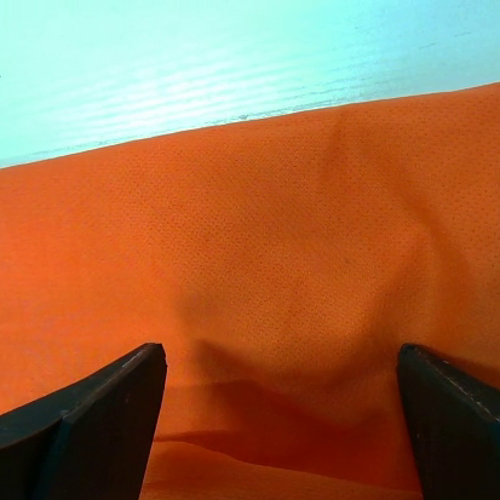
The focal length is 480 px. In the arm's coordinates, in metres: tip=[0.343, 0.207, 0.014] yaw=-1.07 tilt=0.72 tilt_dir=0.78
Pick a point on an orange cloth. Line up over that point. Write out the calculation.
Orange cloth: pixel (486, 224)
Where the gripper would land: (279, 355)
Error right in the picture ~ 0.058 m
Error up in the picture ~ 0.041 m
Picture right, in the arm's axes = (cos(yaw), sin(yaw)) = (cos(-1.07), sin(-1.07)) = (0.480, -0.877)
Picture up, in the arm's axes = (-sin(yaw), cos(yaw)) = (0.877, 0.480)
Move = error right * picture right + error up * picture up = 0.058 * (0.480, -0.877) + 0.041 * (0.877, 0.480) = (0.064, -0.031) m
Goal = tip + move = (0.343, 0.207) + (0.064, -0.031) = (0.407, 0.176) m
Length of the move = sqrt(0.064**2 + (-0.031)**2) = 0.071 m
Lined up already (within 0.02 m)? 0.071 >= 0.02, so no
